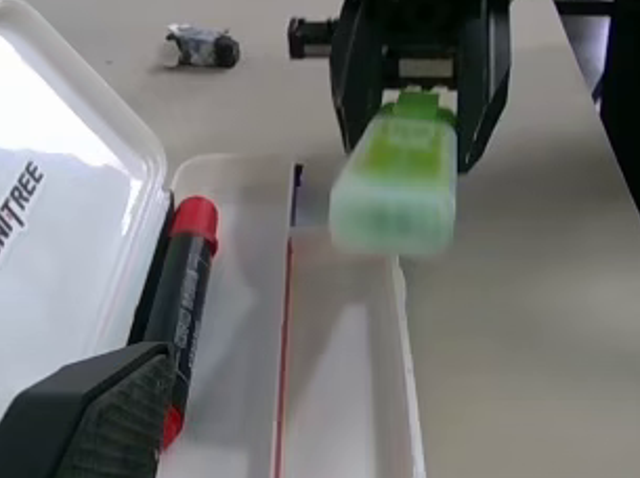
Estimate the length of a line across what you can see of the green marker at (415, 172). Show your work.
Actual size ≈ 3.0 cm
Edge pixels: (342, 169), (455, 175)
Size in the image = √((455 − 342)² + (175 − 169)²) = 113 px
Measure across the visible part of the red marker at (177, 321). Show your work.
Actual size ≈ 1.5 cm
Edge pixels: (149, 316), (199, 325)
Size in the image = √((199 − 149)² + (325 − 316)²) = 51 px
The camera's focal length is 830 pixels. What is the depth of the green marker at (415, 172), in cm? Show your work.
Distance = focal length × actual size / size in the image = 830 × 3.0 / 113 = 22.0 cm
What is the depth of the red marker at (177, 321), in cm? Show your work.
Distance = focal length × actual size / size in the image = 830 × 1.5 / 51 = 24.4 cm
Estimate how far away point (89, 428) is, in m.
0.075
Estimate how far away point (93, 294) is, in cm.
25.9
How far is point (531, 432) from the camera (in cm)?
24.1
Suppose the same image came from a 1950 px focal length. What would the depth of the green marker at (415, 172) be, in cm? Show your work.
Distance = focal length × actual size / size in the image = 1950 × 3.0 / 113 = 51.8 cm
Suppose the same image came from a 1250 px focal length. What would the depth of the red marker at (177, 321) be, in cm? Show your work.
Distance = focal length × actual size / size in the image = 1250 × 1.5 / 51 = 36.8 cm
